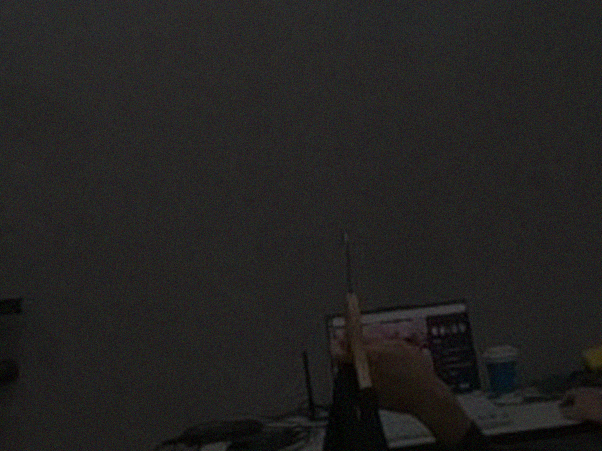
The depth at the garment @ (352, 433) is 3.5 feet.
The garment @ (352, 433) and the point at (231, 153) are 4.4 feet apart.
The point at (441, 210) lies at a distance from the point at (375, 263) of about 0.7 feet.
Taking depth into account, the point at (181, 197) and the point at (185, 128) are 0.6 feet apart.
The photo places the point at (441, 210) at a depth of 7.6 feet.
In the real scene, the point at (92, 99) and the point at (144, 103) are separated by 0.4 feet, point to point.
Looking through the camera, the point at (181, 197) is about 7.5 feet away.
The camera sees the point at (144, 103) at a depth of 7.6 feet.
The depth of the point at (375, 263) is 7.6 feet.
